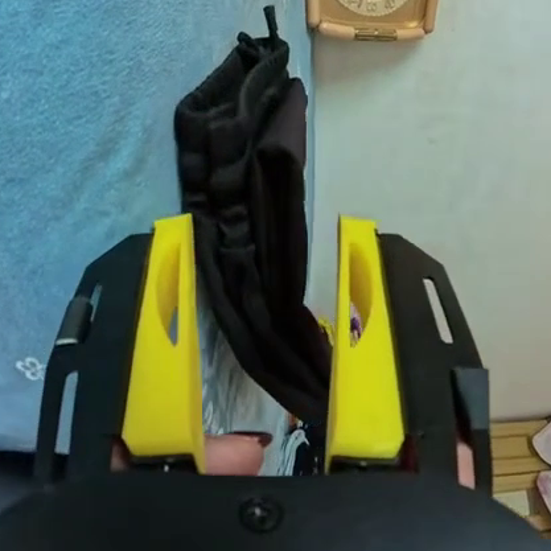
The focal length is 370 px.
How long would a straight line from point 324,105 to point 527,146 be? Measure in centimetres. 104.1 centimetres
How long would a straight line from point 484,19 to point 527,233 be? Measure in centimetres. 117.5 centimetres
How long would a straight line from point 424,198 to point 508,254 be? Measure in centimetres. 65.9 centimetres
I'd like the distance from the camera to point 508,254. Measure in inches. 76.1 inches
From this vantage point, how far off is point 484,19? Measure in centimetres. 121.3 centimetres
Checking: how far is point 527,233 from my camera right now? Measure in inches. 71.9 inches
